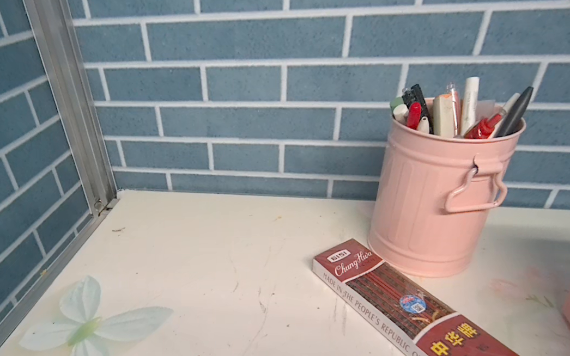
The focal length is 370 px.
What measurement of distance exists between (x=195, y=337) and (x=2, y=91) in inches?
11.78

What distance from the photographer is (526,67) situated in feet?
1.343

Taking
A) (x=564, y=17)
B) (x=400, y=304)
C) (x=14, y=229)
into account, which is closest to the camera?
(x=400, y=304)

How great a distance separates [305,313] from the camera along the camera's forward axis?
28.8 centimetres

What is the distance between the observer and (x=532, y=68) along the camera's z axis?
16.11 inches

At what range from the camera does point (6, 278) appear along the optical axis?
335mm

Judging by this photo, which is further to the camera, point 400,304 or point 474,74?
point 474,74

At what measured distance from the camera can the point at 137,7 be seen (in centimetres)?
41.7

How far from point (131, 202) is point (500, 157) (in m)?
0.371

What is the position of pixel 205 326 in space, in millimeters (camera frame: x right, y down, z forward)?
(-64, 112, 272)

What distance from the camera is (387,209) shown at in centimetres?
33.2

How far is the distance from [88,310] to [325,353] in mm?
199

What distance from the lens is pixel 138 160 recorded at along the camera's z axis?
489 mm

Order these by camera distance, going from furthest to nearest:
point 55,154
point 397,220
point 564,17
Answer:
point 55,154, point 564,17, point 397,220

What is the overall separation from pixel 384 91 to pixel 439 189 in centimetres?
16.2

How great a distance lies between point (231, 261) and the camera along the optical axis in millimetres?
343

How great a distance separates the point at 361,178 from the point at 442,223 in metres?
0.172

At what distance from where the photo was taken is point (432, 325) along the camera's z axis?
0.263 metres

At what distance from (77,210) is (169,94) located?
188 millimetres

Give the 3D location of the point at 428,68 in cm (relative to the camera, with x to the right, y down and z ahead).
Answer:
(14.0, -9.6, 41.7)

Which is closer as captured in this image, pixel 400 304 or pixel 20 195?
pixel 400 304

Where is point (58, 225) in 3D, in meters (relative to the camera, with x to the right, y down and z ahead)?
(-0.281, 0.054, 0.418)

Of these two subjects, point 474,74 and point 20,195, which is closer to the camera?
point 20,195
